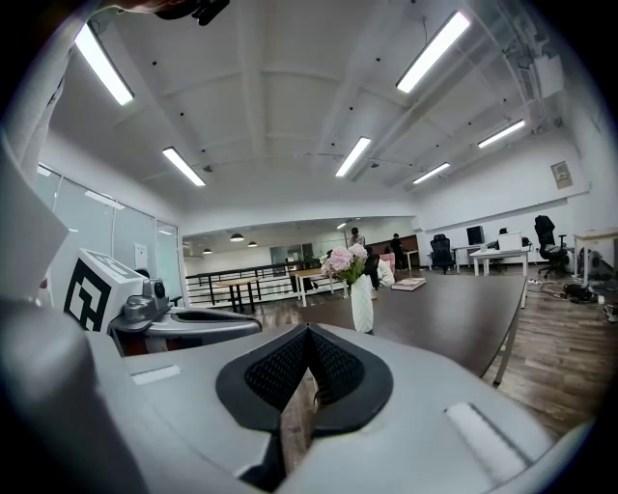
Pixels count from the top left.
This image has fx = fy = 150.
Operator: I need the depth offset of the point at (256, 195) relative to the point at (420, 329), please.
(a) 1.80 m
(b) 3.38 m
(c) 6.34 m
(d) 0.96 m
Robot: (b) 3.38 m
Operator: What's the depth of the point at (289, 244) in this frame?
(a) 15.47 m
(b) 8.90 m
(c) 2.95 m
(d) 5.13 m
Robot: (d) 5.13 m
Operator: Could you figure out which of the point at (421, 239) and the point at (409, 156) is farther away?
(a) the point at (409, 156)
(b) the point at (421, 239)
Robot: (b) the point at (421, 239)
